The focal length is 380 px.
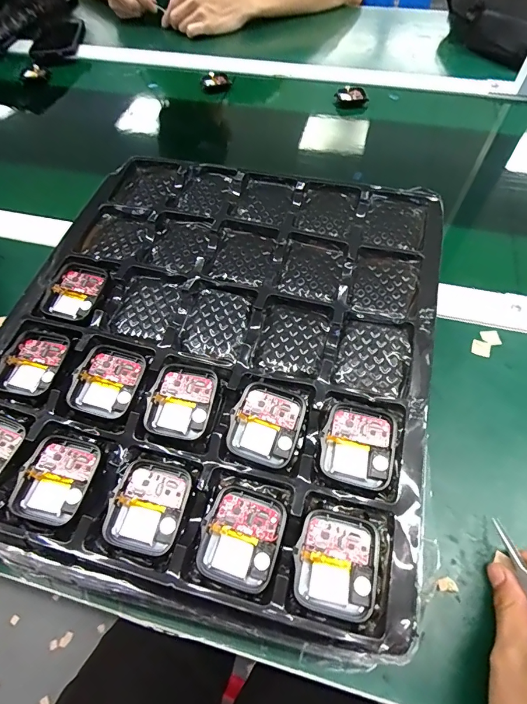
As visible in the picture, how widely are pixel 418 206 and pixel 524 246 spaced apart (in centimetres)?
21.3

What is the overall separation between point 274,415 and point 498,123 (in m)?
0.683

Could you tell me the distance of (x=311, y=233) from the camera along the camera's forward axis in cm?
28.3

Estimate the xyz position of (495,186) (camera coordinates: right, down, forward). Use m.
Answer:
(0.414, -0.295, 0.681)

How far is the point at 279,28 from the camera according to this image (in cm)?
81.1

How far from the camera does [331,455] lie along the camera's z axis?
0.207 m

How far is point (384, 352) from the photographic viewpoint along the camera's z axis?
9.20 inches

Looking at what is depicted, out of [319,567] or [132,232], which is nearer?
[319,567]

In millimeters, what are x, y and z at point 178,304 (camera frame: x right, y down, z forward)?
(-57, -32, 256)

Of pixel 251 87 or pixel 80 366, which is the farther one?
pixel 251 87

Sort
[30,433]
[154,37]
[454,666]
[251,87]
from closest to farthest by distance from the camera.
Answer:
[30,433] < [454,666] < [154,37] < [251,87]

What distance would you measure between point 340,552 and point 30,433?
6.94 inches

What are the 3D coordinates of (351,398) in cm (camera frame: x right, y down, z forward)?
(5.0, 2.6, 21.8)

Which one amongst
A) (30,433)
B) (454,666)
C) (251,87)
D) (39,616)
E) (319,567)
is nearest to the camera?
(319,567)

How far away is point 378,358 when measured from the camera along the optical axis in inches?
9.18

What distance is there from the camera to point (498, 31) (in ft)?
2.037

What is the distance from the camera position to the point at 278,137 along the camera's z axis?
1.111 meters

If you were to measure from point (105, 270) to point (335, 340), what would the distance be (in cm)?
16.7

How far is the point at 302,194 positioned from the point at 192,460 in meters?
0.217

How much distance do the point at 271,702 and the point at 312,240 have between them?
19.74 inches

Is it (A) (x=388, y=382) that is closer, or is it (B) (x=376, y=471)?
(B) (x=376, y=471)

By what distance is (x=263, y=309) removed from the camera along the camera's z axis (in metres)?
0.249

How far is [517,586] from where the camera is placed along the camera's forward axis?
24.1 centimetres
